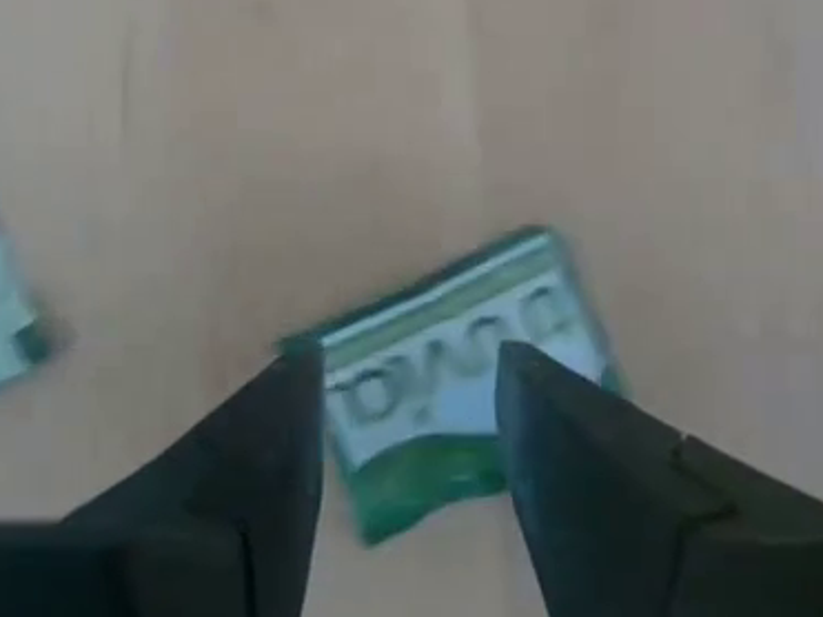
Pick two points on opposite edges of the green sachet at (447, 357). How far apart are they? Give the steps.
True size ≈ 3.7 cm
Edges: (416, 284), (503, 486)
Size in the image = sqrt((503 - 416)^2 + (486 - 284)^2) = 220 px
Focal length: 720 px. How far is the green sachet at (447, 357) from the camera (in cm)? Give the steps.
Distance = focal length * true size / size in the image = 720 * 3.7 / 220 = 12.1 cm
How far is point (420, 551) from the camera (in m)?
0.122
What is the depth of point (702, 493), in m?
0.060
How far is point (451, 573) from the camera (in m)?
0.122
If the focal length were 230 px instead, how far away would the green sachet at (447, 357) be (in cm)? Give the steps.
Distance = focal length * true size / size in the image = 230 * 3.7 / 220 = 3.9 cm
